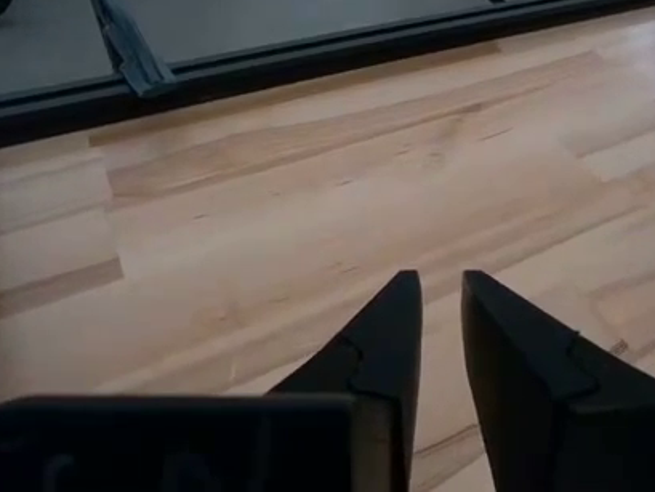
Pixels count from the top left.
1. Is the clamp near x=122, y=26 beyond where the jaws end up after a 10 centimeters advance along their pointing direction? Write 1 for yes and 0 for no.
1
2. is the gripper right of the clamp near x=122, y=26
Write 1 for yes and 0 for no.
1
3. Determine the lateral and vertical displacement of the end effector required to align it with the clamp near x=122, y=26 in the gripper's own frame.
17.4 centimeters to the left, 5.3 centimeters up
